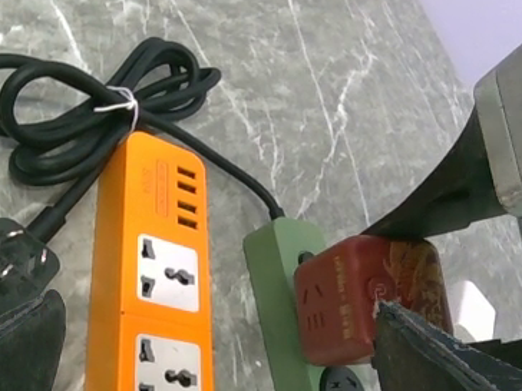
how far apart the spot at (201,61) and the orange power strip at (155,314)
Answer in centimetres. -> ~22.5 centimetres
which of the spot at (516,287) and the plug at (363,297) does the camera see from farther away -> the spot at (516,287)
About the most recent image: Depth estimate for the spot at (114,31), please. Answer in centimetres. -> ~36.7 centimetres
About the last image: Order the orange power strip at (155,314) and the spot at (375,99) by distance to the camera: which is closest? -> the orange power strip at (155,314)
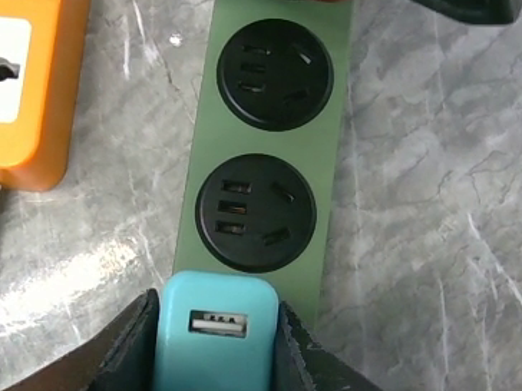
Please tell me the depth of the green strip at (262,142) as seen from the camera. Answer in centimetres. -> ~17.8 centimetres
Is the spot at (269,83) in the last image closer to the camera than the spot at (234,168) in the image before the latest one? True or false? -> true
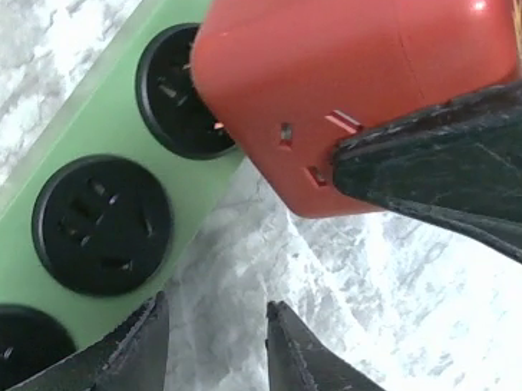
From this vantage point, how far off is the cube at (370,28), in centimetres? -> ~9.4 centimetres
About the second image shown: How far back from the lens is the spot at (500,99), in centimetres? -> ~22.0 centimetres
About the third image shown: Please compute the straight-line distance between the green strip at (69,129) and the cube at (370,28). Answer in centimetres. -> ~7.6 centimetres
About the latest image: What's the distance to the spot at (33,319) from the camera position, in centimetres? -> ~12.9 centimetres
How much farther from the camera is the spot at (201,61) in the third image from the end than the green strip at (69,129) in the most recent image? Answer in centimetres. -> 28.2 centimetres
